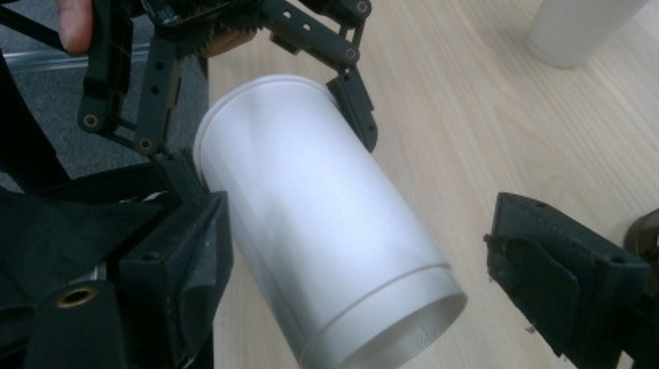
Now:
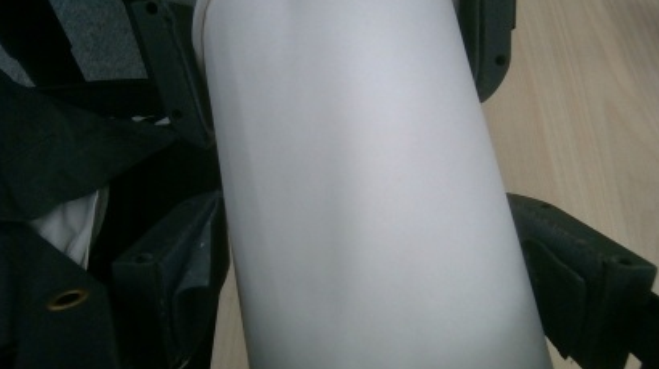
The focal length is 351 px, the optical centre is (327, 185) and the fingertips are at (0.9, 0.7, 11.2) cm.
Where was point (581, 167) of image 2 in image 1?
[485, 160]
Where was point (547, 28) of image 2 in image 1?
[439, 61]
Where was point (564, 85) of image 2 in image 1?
[461, 101]
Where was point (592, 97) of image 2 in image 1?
[484, 105]
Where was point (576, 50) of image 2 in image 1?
[465, 73]
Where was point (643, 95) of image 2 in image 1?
[523, 97]
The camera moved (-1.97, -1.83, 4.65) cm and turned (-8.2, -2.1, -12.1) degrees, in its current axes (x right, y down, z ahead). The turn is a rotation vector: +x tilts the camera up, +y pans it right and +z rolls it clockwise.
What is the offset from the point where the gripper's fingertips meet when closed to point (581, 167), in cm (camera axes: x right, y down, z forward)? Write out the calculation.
Match in image 1: (485, 160)
Lens distortion: small
Without the rotation = (485, 160) rotated by (8.2, 2.1, 12.1) degrees = (510, 145)
Disparity in x = 510 - 581 = -71 px
Pixels from centre = 510 - 327 = 183 px
Depth = (focal length × move right - pixels from centre × move ahead) / disparity = (351 × (-1.97) - 183 × 4.65) / (-71) = (-691.47 - 850.95) / (-71) = -1542.42 / (-71) = 21.7 cm
Right of the camera ≈ 15.9 cm
Down from the camera ≈ -1.1 cm
From the fingertips = (right, down, depth) - fingertips = (15.9, -1.1, 21.7) - (0.9, 0.7, 11.2) = (15.0, -1.8, 10.5) cm
If I closed now, would that point be between the fingertips? no
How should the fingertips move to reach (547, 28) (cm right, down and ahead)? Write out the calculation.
Match in image 1: (439, 61)
Lens distortion: small
Without the rotation = (439, 61) rotated by (8.2, 2.1, 12.1) degrees = (491, 30)
Disparity in x = 491 - 547 = -56 px
Pixels from centre = 491 - 327 = 164 px
Depth = (focal length × move right - pixels from centre × move ahead) / disparity = (351 × (-1.97) - 164 × 4.65) / (-56) = (-691.47 - 762.6) / (-56) = -1454.07 / (-56) = 26.0 cm
Right of the camera ≈ 16.5 cm
Down from the camera ≈ -11.8 cm
From the fingertips = (right, down, depth) - fingertips = (16.5, -11.8, 26.0) - (0.9, 0.7, 11.2) = (15.6, -12.5, 14.8) cm
If I closed now, would that point be between the fingertips? no
